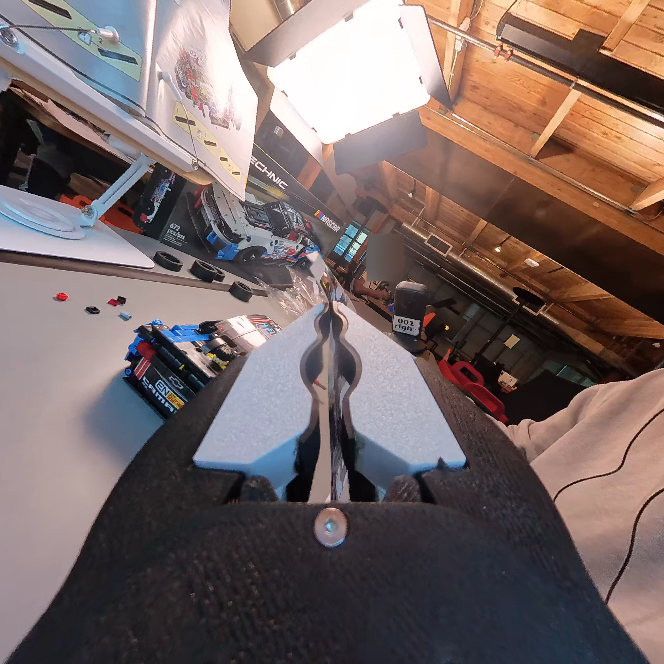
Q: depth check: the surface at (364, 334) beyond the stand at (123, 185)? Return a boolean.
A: false
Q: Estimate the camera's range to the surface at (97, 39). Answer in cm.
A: about 26.8 centimetres
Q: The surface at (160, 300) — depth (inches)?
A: about 14.5 inches
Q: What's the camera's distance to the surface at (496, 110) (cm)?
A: about 349.6 centimetres
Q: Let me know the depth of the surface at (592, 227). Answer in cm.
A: about 337.8 centimetres
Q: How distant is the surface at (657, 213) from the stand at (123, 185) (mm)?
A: about 4847 millimetres
